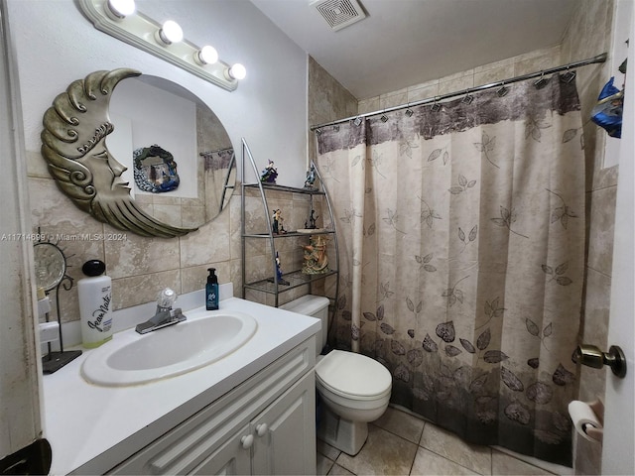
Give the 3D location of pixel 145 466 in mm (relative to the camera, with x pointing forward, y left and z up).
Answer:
(522, 362, -480)

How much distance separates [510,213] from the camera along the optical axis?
4.15 ft

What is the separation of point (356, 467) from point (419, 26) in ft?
8.23

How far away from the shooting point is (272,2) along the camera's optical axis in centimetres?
136

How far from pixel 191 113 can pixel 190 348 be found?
1017mm

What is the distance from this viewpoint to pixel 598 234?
104 centimetres

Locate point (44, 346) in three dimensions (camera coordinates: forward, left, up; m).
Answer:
(0.75, 0.82, -0.33)

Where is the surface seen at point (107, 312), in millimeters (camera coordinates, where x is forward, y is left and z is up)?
(830, 700, -250)

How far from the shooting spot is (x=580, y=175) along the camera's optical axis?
44.2 inches

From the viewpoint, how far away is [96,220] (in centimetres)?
86

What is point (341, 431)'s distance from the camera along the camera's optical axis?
1.36m

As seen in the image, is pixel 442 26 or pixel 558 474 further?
pixel 442 26

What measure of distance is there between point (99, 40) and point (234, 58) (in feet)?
1.99

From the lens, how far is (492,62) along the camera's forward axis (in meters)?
1.85

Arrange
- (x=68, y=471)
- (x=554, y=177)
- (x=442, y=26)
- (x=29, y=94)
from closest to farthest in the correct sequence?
1. (x=68, y=471)
2. (x=29, y=94)
3. (x=554, y=177)
4. (x=442, y=26)

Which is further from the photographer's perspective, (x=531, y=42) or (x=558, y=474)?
(x=531, y=42)

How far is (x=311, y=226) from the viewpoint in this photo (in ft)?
5.57

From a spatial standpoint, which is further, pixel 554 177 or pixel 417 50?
pixel 417 50

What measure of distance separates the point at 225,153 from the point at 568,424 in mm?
2176

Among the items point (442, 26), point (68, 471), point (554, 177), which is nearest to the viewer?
point (68, 471)

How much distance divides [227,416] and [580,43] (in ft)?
7.48

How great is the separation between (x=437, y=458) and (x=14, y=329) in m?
1.78

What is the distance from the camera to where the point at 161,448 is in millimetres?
545
